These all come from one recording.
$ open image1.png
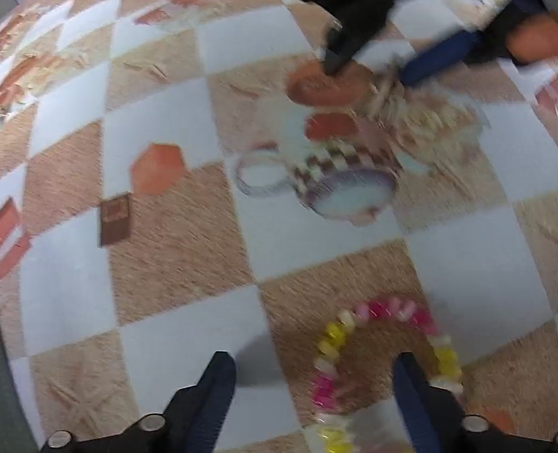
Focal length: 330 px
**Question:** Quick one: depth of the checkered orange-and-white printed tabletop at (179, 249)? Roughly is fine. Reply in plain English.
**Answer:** It's roughly 143 mm from the lens.

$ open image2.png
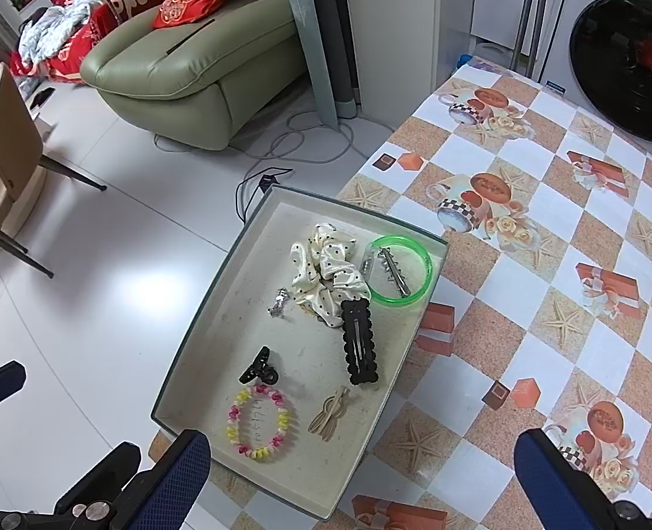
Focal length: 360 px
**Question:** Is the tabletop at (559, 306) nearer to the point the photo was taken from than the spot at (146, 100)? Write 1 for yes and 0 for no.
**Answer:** 1

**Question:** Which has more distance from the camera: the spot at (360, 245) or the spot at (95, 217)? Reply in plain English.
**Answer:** Looks like the spot at (95, 217).

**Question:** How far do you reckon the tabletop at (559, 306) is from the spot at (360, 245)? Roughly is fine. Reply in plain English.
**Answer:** Approximately 230 mm.

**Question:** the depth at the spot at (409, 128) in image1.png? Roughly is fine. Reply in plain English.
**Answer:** It's 160 mm away.

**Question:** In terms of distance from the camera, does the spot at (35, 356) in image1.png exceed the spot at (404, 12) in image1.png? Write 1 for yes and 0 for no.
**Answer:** 0

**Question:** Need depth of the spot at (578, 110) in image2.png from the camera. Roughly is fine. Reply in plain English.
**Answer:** Roughly 434 mm.

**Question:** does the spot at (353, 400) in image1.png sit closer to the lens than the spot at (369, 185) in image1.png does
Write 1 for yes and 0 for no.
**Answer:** 1

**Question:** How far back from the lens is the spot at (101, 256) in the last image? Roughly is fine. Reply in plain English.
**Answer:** Estimated at 1235 mm.

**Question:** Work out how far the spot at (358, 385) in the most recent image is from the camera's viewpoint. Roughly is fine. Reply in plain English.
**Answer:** Estimated at 333 mm.

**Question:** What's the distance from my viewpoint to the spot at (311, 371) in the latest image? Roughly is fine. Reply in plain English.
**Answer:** Maybe 345 mm.

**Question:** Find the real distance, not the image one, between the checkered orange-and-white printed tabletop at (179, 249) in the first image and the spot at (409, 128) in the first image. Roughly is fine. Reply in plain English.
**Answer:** Estimated: 128 mm.

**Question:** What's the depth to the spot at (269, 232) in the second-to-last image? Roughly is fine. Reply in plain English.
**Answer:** The spot at (269, 232) in the second-to-last image sits about 143 mm away.

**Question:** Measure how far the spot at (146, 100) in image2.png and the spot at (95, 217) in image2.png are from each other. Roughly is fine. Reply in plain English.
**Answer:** ~587 mm

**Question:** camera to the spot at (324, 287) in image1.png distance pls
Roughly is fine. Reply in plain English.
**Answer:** Approximately 132 mm.

